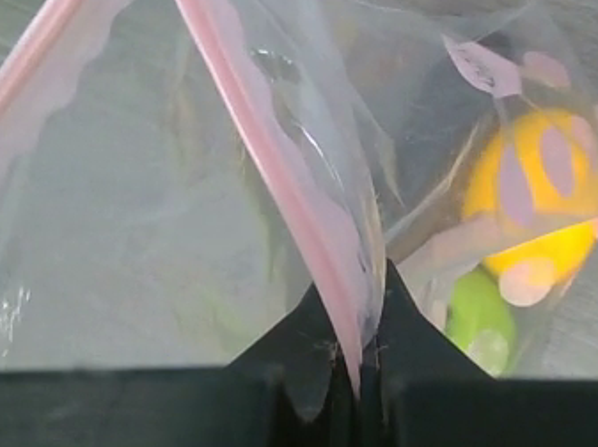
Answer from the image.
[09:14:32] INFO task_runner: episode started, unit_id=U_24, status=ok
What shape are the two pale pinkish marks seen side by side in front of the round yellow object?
Oval
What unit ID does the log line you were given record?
The log line records the unit ID U_24.
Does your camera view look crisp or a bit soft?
The view looks a bit soft, with fine details blurred.
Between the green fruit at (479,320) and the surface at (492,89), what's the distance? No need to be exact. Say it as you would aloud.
One hundred thirty millimetres.
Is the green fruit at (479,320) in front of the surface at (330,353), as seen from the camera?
No.
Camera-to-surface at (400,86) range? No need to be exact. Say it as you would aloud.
Three hundred eighty-seven millimetres.
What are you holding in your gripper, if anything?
I am gripping the pink-striped edge of a clear plastic bag.
